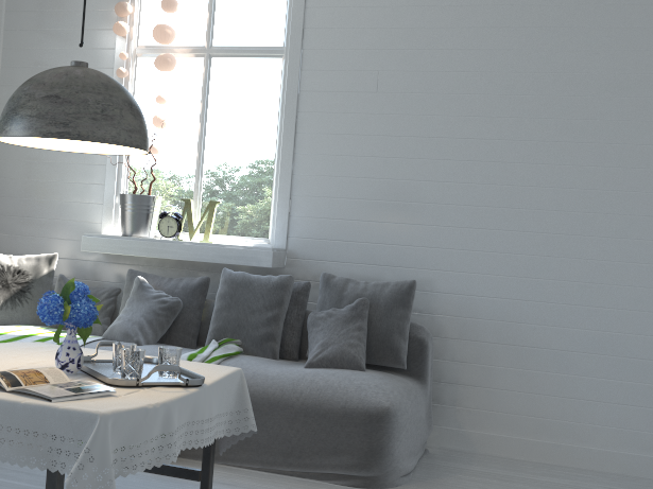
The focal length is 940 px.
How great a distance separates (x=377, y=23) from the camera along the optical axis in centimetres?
652

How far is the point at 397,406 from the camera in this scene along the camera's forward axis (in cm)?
520

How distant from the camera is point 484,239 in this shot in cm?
631

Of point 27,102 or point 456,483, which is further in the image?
point 456,483

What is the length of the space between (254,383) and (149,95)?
273 cm

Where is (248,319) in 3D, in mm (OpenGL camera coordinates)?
(-497, -482, -6011)

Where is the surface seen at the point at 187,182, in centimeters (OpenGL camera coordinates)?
(-104, 46, -695)

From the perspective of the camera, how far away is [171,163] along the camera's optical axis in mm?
6983

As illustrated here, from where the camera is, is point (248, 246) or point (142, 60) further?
point (142, 60)

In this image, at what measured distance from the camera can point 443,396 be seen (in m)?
6.36

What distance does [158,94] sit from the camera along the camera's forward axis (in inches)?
277

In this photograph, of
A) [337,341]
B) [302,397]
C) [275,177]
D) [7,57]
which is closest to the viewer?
[302,397]

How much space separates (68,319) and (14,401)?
0.64 meters

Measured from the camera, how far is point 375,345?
5897 mm

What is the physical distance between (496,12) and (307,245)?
201 cm

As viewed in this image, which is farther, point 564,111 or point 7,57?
point 7,57

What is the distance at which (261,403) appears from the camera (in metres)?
5.24

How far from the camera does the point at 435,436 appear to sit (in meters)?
6.35

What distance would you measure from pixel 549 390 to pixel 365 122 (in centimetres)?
215

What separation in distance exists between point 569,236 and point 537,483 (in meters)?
1.59

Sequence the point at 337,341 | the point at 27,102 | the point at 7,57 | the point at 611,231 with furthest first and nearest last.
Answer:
1. the point at 7,57
2. the point at 611,231
3. the point at 337,341
4. the point at 27,102

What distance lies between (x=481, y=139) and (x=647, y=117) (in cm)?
102

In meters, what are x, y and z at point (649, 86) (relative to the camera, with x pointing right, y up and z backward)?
(2.01, 0.99, -6.06)
